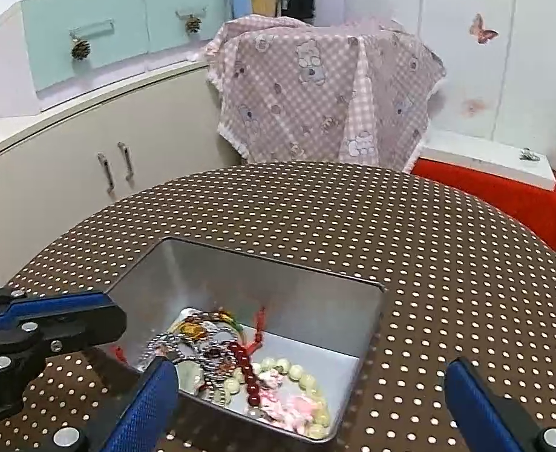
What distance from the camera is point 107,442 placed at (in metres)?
0.07

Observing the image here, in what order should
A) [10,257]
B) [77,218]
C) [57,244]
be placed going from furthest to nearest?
[77,218] > [10,257] > [57,244]

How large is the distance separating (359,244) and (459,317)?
114 mm

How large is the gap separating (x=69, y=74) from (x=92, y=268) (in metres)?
0.70

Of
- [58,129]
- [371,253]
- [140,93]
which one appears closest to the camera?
[371,253]

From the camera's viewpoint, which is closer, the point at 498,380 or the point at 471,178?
the point at 498,380

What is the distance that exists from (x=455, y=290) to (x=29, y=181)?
0.79 meters

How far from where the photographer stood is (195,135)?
109.7cm

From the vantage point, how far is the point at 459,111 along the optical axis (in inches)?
56.99

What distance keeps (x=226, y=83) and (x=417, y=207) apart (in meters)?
0.89

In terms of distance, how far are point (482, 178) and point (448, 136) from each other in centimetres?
31.8

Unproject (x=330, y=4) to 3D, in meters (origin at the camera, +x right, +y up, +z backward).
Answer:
(0.206, 0.971, -1.415)

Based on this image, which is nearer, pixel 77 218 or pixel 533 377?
pixel 533 377

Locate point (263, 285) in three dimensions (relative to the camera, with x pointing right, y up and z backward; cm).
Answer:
(-0.9, -3.5, -22.0)

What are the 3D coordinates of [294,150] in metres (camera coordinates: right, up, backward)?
(0.049, 0.227, -1.118)

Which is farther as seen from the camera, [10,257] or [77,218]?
[77,218]

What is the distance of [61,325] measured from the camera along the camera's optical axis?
0.14 metres

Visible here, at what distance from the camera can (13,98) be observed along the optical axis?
774 mm

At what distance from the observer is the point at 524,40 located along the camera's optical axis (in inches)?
44.89

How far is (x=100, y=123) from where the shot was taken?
0.79 m

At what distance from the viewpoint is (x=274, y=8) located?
3.989ft

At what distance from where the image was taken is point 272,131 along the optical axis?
1.14m

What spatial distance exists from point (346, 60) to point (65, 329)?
37.53 inches
